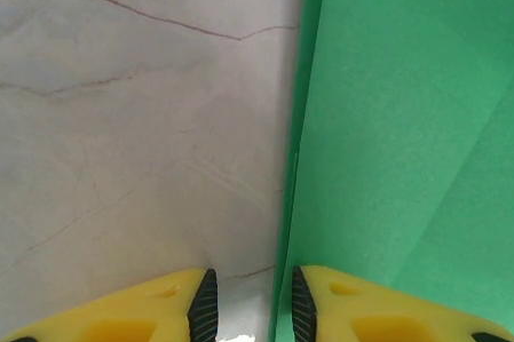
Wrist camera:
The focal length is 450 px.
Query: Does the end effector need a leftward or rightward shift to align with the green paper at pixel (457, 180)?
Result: right
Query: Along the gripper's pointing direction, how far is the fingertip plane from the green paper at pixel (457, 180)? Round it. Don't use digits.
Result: two centimetres
